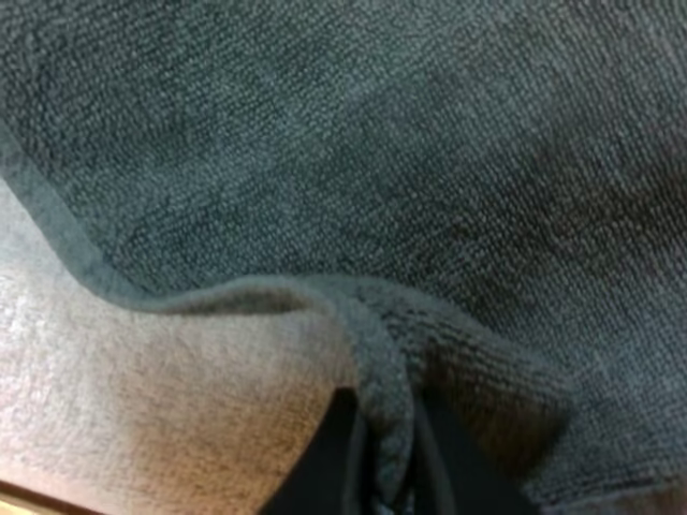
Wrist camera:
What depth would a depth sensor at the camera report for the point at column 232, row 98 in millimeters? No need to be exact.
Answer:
153 millimetres.
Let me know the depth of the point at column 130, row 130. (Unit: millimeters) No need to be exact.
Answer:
155 millimetres.
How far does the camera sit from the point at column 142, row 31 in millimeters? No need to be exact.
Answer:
153 millimetres.
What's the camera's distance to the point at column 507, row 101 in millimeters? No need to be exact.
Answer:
141 millimetres.
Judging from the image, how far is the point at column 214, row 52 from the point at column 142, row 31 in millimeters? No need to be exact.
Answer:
18 millimetres.
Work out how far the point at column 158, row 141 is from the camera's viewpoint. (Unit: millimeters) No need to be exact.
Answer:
155 millimetres.
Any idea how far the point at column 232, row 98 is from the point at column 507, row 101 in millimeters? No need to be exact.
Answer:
63 millimetres.
